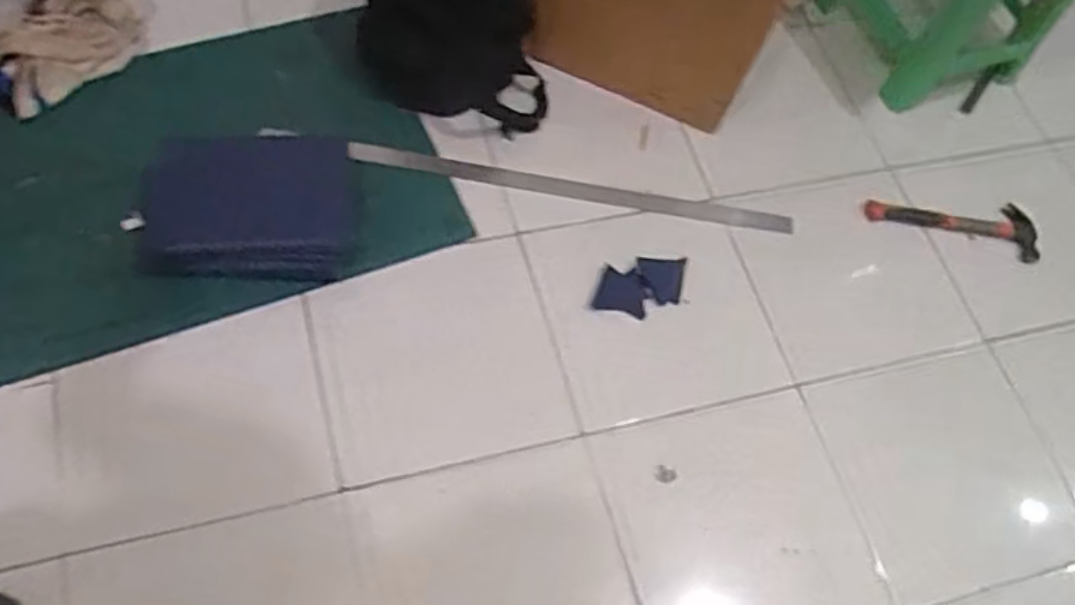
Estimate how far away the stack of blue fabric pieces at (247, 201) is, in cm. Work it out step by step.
Endpoints: (137, 210), (360, 209)
Physical size ~ 39.6 cm
Size in the image = sqrt((360 - 137)**2 + (210 - 209)**2) = 223 px
Focal length ~ 800 px
Depth = focal length * physical size / size in the image = 800 * 39.6 / 223 = 142.1 cm
